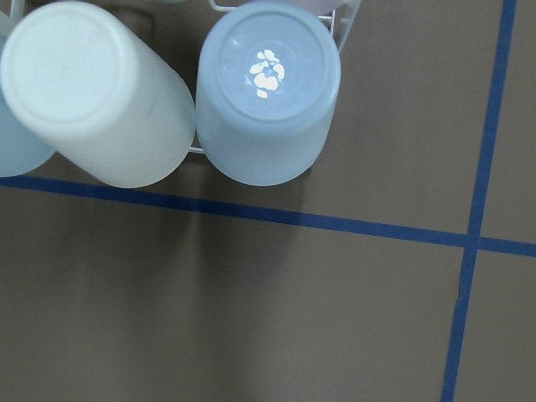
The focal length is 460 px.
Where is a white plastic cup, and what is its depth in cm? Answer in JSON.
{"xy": [84, 82], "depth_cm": 18.1}
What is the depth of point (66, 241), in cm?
34.5
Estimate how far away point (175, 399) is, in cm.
34.9
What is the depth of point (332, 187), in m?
0.341
